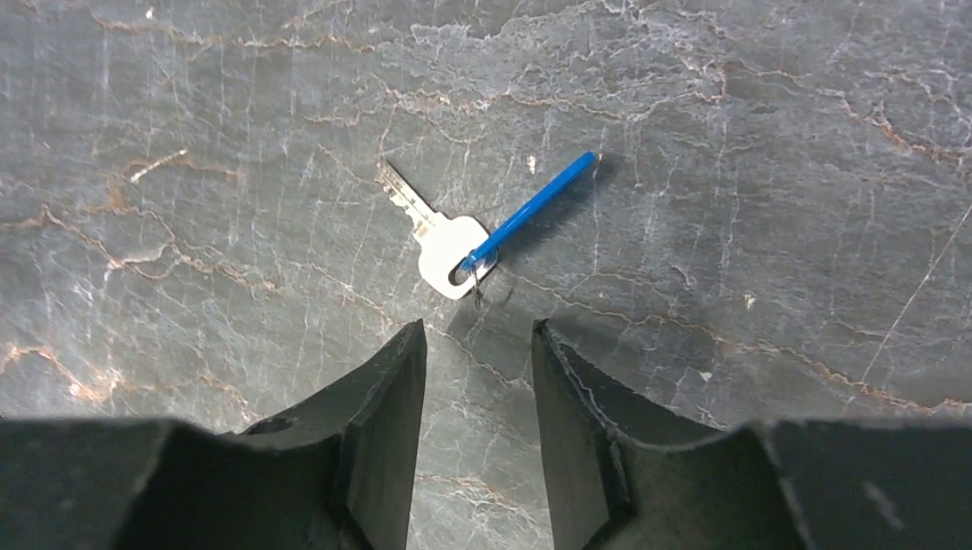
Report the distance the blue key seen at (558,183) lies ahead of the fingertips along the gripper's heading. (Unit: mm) 32 mm from the fingertips.
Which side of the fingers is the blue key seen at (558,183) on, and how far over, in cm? Looks like 2.4 cm right.
